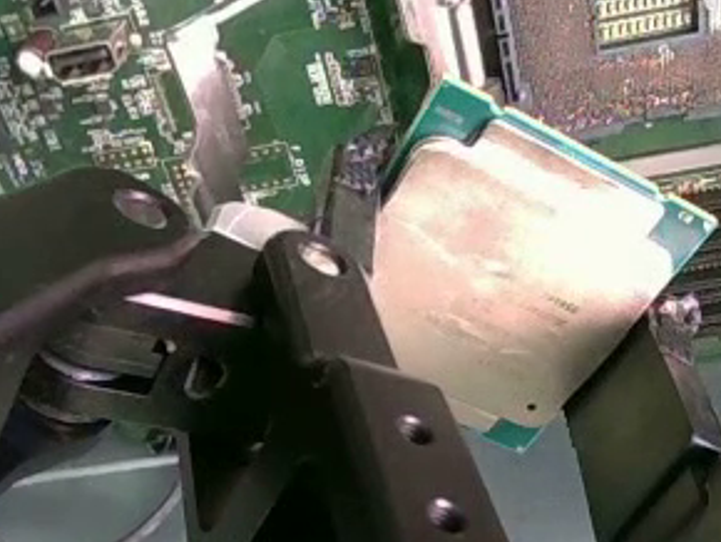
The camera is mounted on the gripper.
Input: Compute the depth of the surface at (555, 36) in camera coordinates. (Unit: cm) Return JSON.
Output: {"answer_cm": 19.4}
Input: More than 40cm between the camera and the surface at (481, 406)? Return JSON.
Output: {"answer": false}
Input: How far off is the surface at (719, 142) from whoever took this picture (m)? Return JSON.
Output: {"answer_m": 0.205}
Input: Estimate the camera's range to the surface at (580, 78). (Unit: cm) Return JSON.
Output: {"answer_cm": 19.8}
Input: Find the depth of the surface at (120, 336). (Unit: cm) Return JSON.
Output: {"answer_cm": 10.9}
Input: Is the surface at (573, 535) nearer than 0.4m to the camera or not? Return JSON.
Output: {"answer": true}
